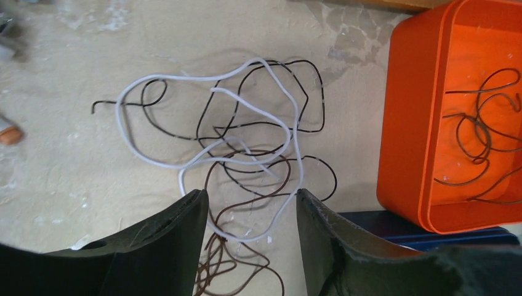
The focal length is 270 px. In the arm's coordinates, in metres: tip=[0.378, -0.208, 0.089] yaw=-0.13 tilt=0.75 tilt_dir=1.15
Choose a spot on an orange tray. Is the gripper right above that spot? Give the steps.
Orange tray: at (477, 49)
Going straight down, the gripper lands at: (231, 170)
Error right in the image ≈ 0.248 m
Error up in the image ≈ 0.115 m
Image right, in the arm's axes = (cos(yaw), sin(yaw)) = (cos(-0.13), sin(-0.13)) = (0.992, -0.130)
Image up, in the arm's axes = (-sin(yaw), cos(yaw)) = (0.130, 0.992)
Move = error right * image right + error up * image up = 0.248 * (0.992, -0.130) + 0.115 * (0.130, 0.992) = (0.261, 0.082) m
Goal = tip + move = (0.378, -0.208) + (0.261, 0.082) = (0.639, -0.126) m
Length of the move = sqrt(0.261^2 + 0.082^2) = 0.274 m
Lined up (within 0.02 m)? 0.274 >= 0.02, so no
